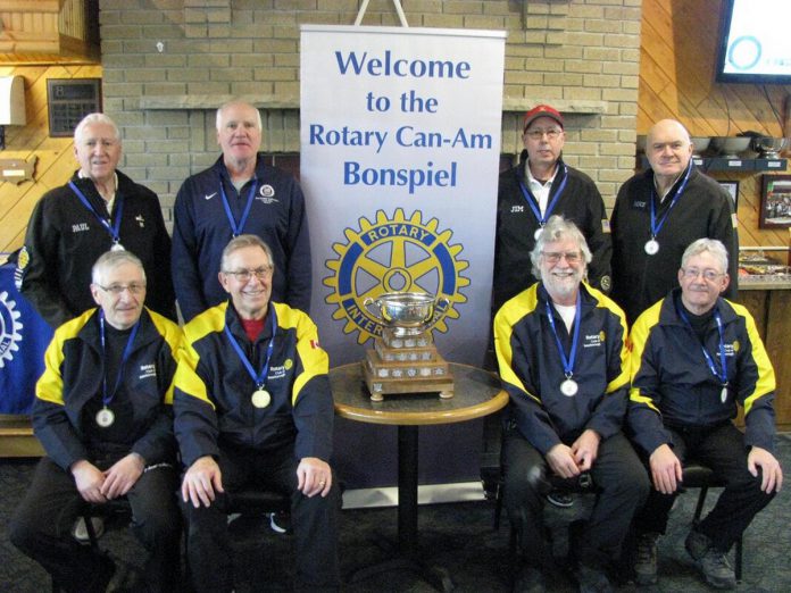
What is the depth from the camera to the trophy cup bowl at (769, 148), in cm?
421.1
